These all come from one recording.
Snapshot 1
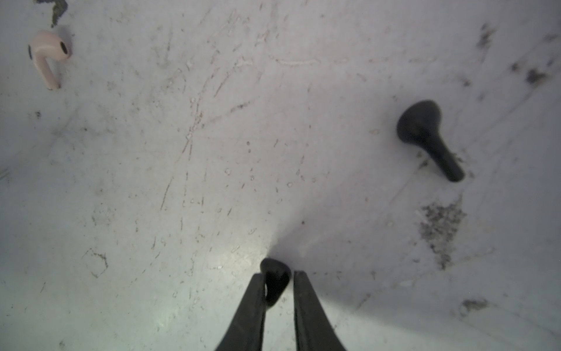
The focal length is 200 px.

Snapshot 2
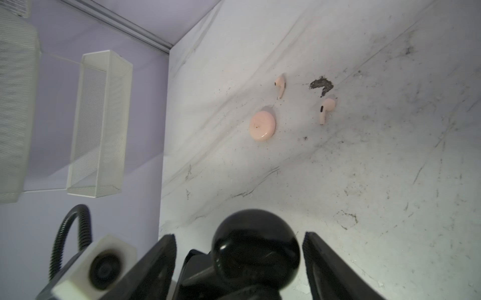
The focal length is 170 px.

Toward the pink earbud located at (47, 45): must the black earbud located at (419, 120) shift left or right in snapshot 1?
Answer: Left
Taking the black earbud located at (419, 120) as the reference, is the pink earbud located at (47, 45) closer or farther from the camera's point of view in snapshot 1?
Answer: Farther
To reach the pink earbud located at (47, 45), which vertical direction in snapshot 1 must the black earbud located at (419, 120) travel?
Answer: Up
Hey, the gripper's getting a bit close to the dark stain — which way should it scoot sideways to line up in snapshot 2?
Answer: Right
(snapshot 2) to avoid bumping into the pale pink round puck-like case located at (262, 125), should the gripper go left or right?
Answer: Left
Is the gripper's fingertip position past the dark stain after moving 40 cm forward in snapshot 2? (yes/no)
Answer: Yes
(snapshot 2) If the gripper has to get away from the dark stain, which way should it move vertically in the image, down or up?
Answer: Down
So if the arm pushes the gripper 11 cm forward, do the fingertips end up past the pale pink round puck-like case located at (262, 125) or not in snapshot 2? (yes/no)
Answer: No
